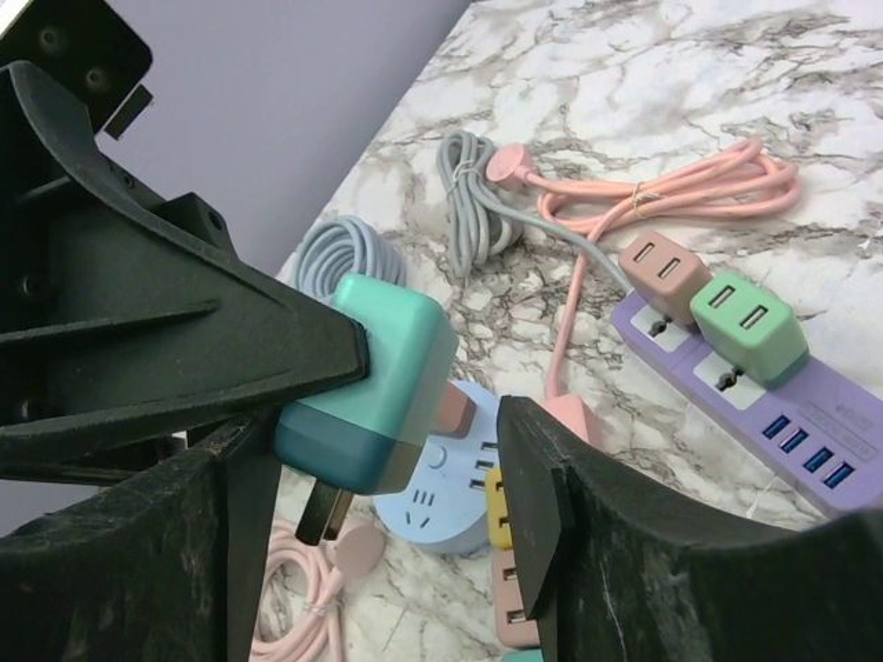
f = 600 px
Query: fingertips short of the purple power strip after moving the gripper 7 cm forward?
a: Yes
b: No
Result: b
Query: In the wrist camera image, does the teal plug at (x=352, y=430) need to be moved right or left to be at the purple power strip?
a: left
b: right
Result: b
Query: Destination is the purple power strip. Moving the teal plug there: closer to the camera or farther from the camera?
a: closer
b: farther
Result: b
